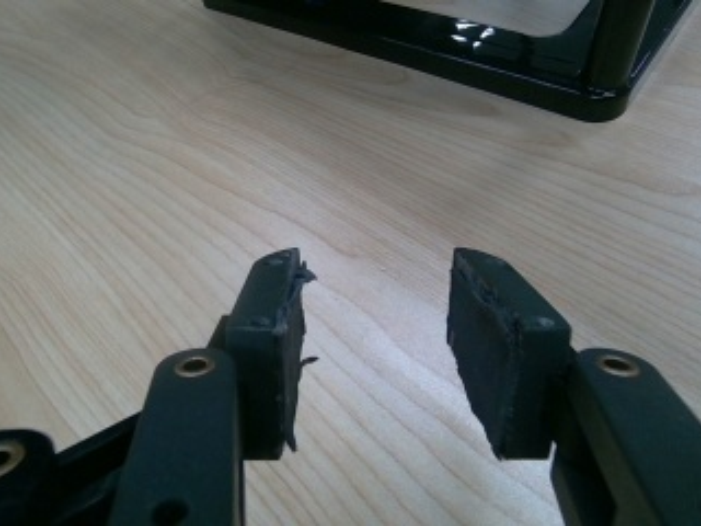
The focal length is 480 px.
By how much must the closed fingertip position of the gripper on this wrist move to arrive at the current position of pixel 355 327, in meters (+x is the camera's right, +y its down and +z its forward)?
(-0.004, 0.017, 0.060)

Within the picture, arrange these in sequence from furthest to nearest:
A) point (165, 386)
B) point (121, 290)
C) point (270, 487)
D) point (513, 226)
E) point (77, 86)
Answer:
1. point (77, 86)
2. point (121, 290)
3. point (513, 226)
4. point (270, 487)
5. point (165, 386)

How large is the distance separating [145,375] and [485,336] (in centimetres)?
14.1

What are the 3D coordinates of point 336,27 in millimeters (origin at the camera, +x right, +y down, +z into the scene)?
(-8, -127, 256)

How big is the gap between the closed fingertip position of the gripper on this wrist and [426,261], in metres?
0.07

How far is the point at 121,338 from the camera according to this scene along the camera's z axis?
18.9 centimetres

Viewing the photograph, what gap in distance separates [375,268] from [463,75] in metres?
0.11

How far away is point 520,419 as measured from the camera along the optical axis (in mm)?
76

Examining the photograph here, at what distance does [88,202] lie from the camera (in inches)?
9.27

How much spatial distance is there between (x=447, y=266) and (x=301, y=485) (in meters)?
0.09

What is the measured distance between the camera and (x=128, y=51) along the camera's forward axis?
0.997 ft

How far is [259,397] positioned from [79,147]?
24.5 cm

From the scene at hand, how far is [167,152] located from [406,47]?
132 millimetres

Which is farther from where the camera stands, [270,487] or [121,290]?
[121,290]

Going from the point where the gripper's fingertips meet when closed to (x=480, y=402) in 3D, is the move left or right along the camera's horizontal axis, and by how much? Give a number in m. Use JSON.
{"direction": "right", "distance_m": 0.018}

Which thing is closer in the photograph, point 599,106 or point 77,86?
point 599,106

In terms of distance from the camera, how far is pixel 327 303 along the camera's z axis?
0.18 metres

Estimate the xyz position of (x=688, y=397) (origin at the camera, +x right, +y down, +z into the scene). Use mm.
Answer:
(99, 39, 141)

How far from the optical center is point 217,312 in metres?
0.19

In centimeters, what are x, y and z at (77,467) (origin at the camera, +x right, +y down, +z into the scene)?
(-3.6, 2.7, 6.2)

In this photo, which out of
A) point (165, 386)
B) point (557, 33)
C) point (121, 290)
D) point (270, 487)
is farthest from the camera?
point (557, 33)

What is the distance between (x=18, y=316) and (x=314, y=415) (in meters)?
0.14

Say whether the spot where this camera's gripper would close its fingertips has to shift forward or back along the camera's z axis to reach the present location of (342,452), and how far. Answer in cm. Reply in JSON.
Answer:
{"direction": "forward", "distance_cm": 3.8}

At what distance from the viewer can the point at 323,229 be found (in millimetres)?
199

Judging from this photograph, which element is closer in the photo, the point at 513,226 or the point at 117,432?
the point at 117,432

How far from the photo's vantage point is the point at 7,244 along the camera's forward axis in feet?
0.76

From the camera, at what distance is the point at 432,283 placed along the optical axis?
176mm
